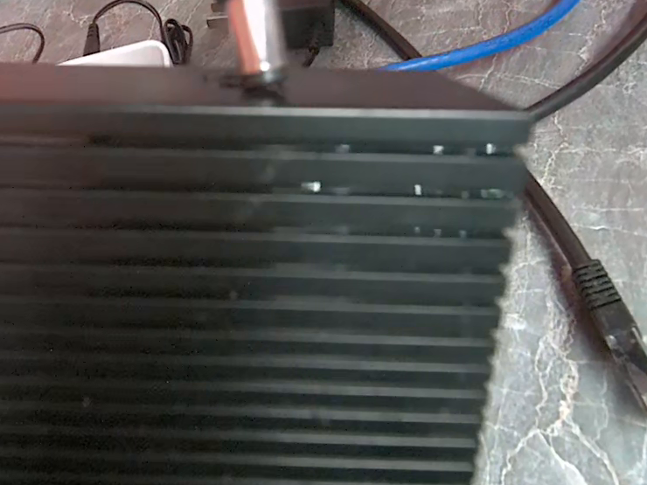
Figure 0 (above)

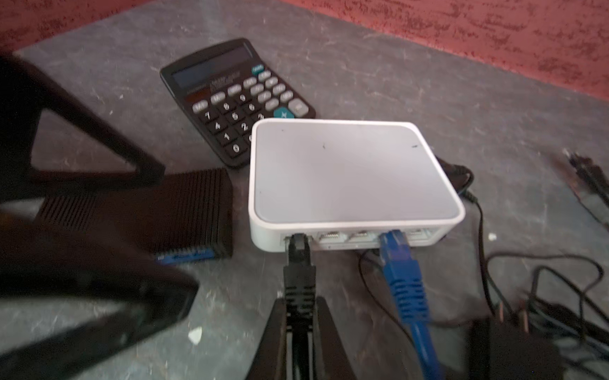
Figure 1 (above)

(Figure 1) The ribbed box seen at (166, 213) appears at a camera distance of seven inches.
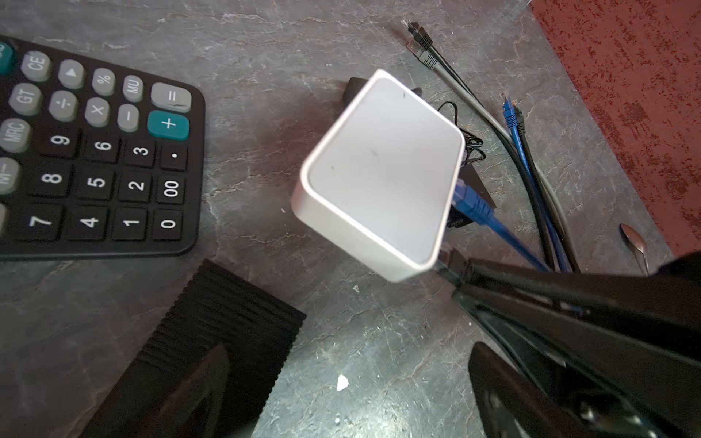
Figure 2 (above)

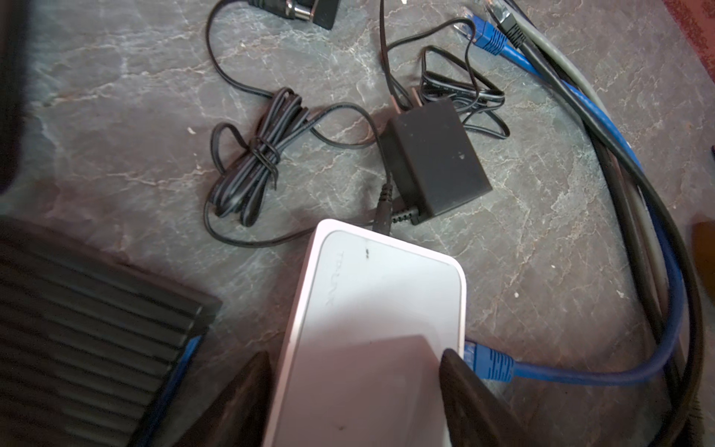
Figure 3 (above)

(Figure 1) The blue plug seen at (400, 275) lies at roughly four inches from the camera.
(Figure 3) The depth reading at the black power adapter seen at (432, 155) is five inches.
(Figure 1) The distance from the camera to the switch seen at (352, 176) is five inches.
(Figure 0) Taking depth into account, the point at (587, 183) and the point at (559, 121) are one inch apart.
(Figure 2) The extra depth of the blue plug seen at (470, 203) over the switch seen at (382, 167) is one inch.
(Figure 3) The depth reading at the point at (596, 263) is seven inches.
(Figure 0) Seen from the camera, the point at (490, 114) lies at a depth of three inches.
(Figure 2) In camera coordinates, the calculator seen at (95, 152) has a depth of five inches.
